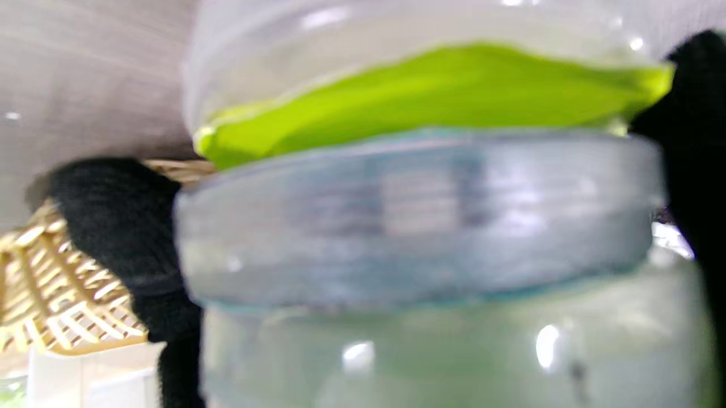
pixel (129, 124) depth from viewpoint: 13.6 cm
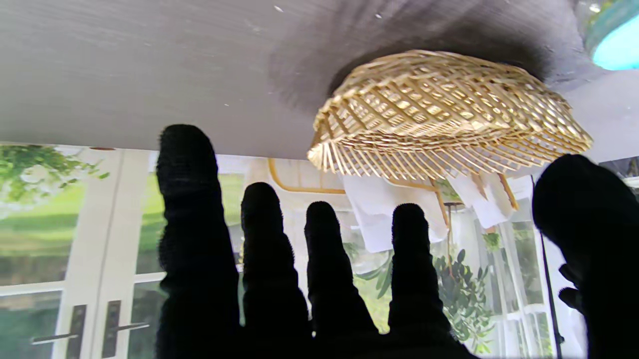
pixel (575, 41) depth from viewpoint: 22.6 cm
